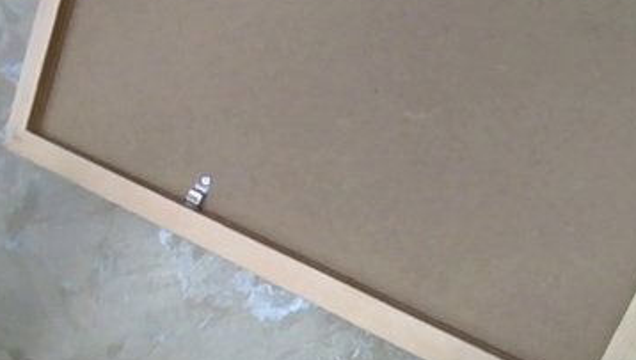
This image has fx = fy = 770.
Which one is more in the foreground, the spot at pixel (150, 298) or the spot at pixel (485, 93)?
The spot at pixel (485, 93).
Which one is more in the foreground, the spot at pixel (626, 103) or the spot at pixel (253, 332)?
The spot at pixel (626, 103).
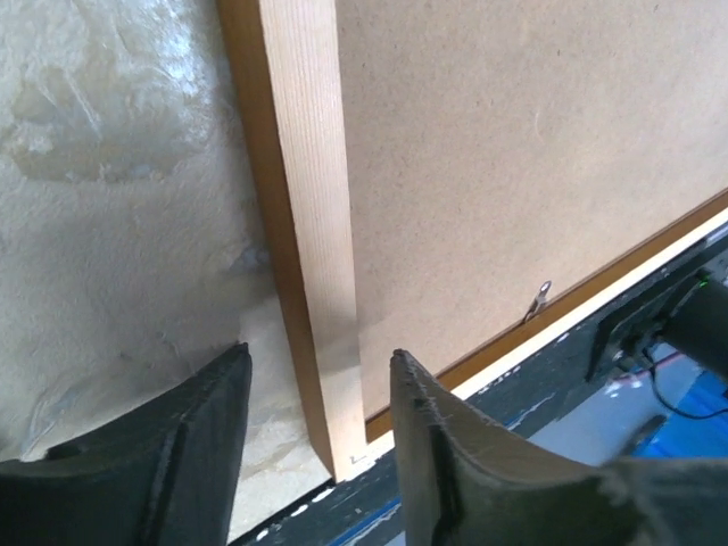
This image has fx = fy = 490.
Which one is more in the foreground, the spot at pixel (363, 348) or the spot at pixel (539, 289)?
The spot at pixel (363, 348).
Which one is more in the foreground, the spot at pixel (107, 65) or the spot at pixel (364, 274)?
The spot at pixel (107, 65).
